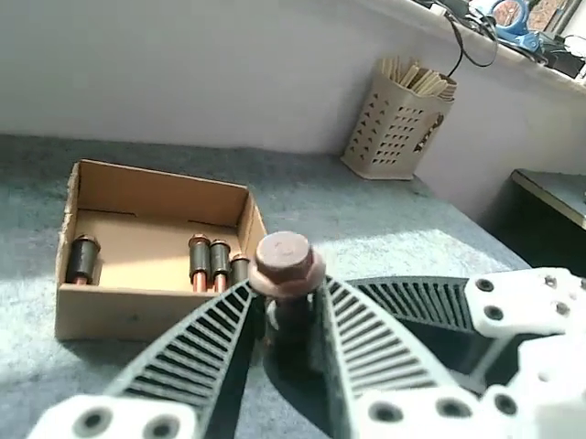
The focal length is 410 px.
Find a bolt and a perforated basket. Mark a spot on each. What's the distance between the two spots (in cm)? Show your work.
Bolt: pixel (286, 269), depth ~ 11.3 cm
Perforated basket: pixel (397, 123), depth ~ 64.5 cm
Gap across the image ~ 23.3 cm
Depth gap = 64.5 - 11.3 = 53.2 cm
Distance = sqrt(gap across the image**2 + depth gap**2) = sqrt(23.3**2 + 53.2**2) = 58.1 cm
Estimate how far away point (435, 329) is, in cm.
13.4
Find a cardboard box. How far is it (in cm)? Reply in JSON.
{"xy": [143, 214], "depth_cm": 38.8}
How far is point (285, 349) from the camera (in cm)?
13.1
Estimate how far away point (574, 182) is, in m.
1.354
